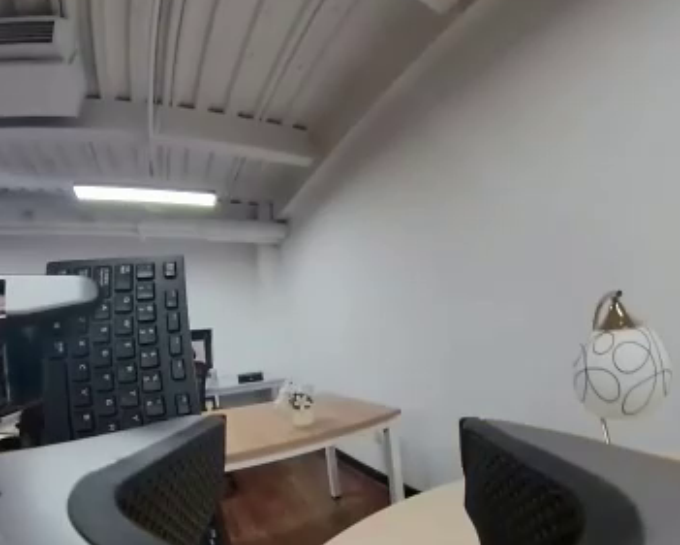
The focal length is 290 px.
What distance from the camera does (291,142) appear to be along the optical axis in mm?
2548

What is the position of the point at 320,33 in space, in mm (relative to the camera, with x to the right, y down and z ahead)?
(-134, -1615, 1647)

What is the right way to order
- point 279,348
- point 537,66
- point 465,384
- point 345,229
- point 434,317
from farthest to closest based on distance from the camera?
point 279,348
point 345,229
point 434,317
point 465,384
point 537,66

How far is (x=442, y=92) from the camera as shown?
4.829 ft

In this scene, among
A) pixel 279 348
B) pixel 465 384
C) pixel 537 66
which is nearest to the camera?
pixel 537 66

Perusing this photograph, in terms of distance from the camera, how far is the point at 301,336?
322.9 centimetres

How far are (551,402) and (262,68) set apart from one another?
8.824ft

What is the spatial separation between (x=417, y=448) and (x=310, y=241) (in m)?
2.114

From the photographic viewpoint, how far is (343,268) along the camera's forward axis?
2446 millimetres

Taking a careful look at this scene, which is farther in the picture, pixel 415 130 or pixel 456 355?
pixel 415 130

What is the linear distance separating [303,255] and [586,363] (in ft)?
9.685

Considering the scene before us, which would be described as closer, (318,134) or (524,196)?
(524,196)

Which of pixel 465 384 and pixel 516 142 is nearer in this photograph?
pixel 516 142

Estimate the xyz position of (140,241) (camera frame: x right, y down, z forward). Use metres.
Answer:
(-2.711, -0.413, 3.516)

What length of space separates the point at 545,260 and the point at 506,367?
0.522 m

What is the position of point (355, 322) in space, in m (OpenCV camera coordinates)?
(0.124, 0.405, 2.315)

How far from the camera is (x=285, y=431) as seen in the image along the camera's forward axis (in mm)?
1188

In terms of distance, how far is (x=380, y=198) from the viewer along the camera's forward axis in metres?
2.011

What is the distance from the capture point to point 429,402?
164.0cm

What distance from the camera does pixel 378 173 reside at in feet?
6.616

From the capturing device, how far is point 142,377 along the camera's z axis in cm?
19.4

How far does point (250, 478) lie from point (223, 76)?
128.05 inches

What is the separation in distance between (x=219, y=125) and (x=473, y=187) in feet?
6.762
